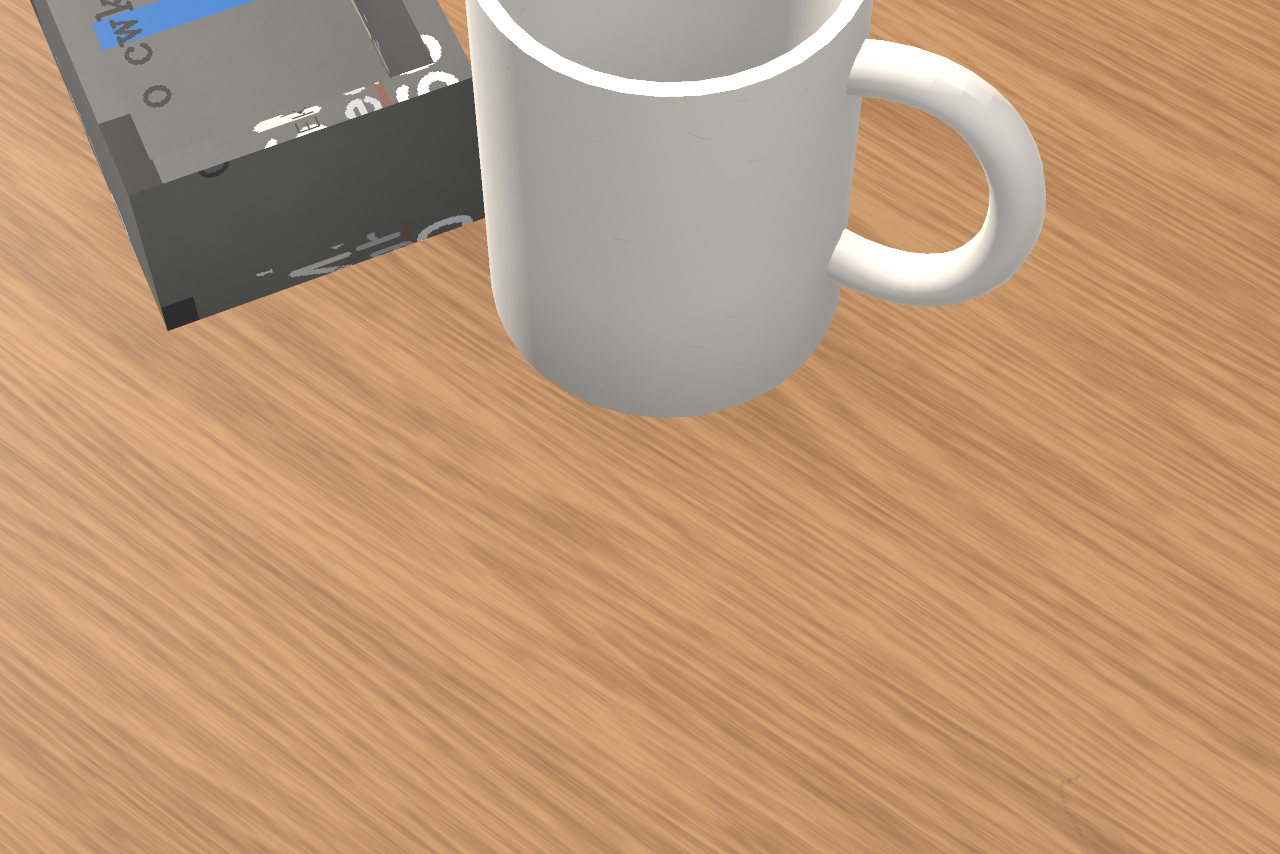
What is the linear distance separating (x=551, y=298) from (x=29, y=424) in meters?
0.107

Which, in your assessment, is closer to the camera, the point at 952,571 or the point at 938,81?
the point at 938,81

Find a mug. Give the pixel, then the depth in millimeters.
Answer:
(709, 188), 435 millimeters

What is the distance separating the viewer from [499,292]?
50.0 cm

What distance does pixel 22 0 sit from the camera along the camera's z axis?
55.3cm

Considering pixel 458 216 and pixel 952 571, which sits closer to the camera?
pixel 952 571

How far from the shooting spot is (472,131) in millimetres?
497

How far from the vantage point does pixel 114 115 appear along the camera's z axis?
47.9 centimetres

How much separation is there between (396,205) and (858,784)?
0.482ft

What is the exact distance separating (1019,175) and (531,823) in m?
0.142

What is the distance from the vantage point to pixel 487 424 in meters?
0.497

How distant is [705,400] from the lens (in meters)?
0.494

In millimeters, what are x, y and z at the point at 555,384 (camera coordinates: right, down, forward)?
(-17, -8, 501)

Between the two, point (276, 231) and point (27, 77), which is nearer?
point (276, 231)

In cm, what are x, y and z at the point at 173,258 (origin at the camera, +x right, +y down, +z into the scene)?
(-8.9, -3.2, 49.0)

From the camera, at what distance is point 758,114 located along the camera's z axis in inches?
16.60

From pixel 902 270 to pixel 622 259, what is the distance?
0.059 meters

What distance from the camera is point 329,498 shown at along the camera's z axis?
19.22 inches
